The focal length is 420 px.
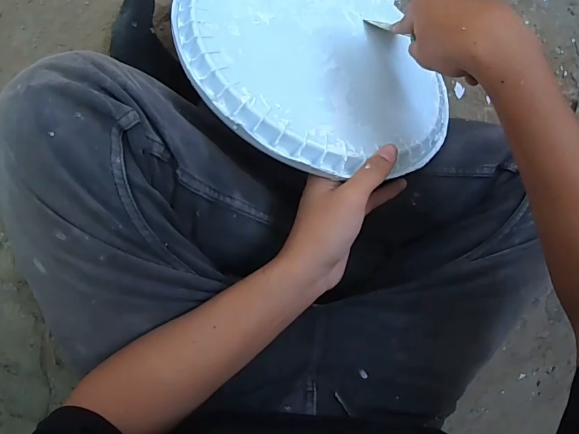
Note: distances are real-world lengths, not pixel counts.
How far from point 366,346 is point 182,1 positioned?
0.36m

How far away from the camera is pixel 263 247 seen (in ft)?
1.27

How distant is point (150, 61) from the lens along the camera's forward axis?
1.214 ft

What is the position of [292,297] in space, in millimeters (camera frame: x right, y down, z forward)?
(2, 63, 321)

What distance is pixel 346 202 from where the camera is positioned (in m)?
0.31

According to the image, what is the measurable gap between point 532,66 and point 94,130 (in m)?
0.29

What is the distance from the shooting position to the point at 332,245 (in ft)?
1.04

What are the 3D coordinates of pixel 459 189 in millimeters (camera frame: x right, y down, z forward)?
(166, -24, 390)

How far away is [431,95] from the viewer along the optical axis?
0.42 m

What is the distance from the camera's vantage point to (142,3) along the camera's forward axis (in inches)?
13.88

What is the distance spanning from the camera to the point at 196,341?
301mm

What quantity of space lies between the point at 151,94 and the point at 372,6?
29.0cm

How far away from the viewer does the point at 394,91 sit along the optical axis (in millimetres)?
394

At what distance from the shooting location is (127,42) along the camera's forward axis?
0.36 metres

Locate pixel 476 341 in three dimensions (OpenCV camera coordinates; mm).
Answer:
(190, 139, 402)
